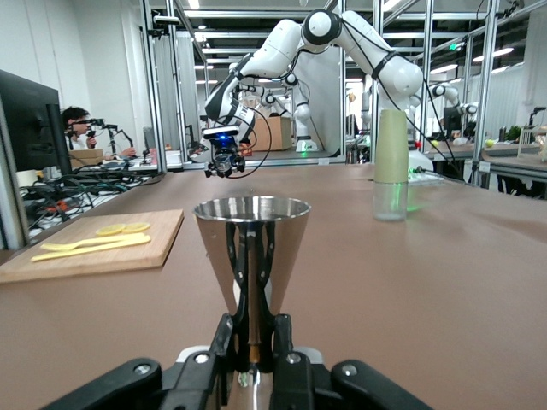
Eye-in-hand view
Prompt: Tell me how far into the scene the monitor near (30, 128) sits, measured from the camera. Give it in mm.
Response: 1145 mm

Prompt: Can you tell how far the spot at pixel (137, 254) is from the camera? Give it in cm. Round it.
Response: 52 cm

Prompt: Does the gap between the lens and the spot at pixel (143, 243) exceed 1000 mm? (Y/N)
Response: N

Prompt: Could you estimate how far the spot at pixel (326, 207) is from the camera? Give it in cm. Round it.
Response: 86 cm

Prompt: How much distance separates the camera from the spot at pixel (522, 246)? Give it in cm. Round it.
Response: 53 cm

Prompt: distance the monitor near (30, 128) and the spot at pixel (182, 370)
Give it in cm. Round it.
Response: 136 cm

